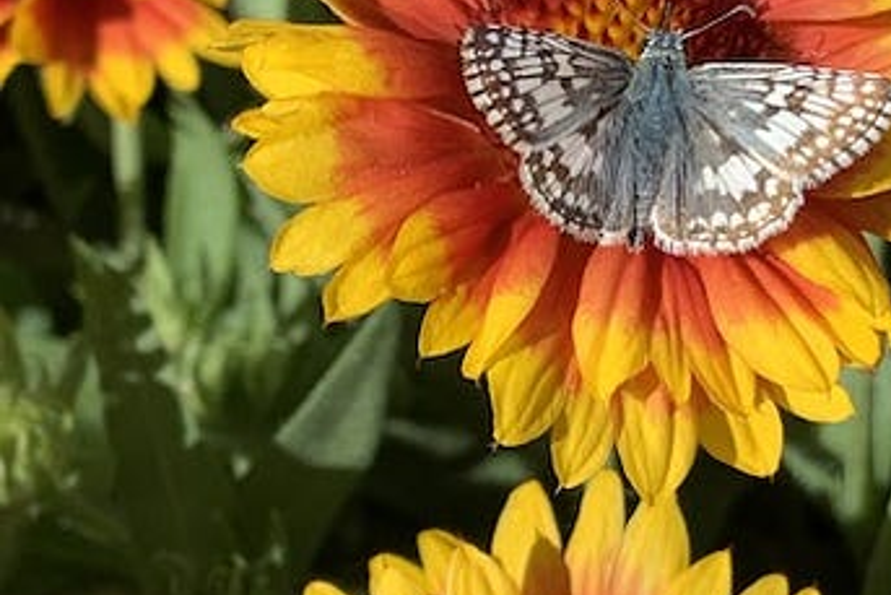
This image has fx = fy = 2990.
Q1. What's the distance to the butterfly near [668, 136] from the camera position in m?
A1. About 0.215 meters.

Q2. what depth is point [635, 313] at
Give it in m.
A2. About 0.214 meters.

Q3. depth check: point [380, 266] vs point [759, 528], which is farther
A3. Point [759, 528].

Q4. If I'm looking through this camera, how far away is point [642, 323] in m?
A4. About 0.214 meters.

